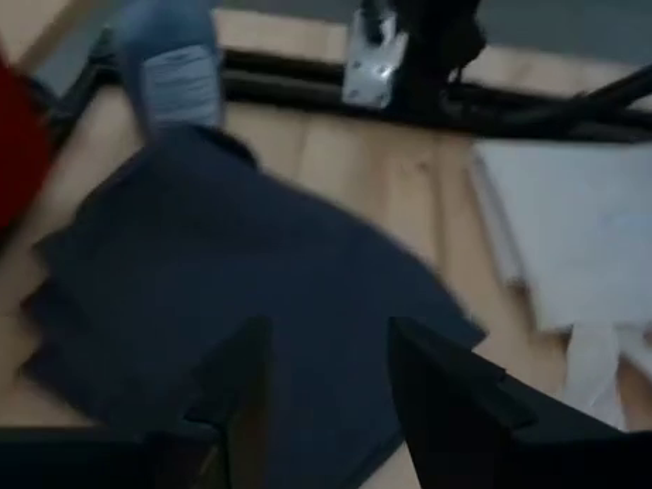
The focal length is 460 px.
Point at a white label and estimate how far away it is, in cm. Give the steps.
Pixel: (182, 96)
Edges: (145, 90), (217, 85)
Size in the image = sqrt((217 - 145)^2 + (90 - 85)^2) = 72 px
Actual size: about 6.4 cm
Distance from the camera = focal length * actual size / size in the image = 460 * 6.4 / 72 = 40.9 cm
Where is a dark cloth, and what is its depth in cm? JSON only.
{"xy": [198, 246], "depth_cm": 35.9}
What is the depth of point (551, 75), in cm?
58.9
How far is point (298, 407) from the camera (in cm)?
32.2
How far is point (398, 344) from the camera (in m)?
0.097
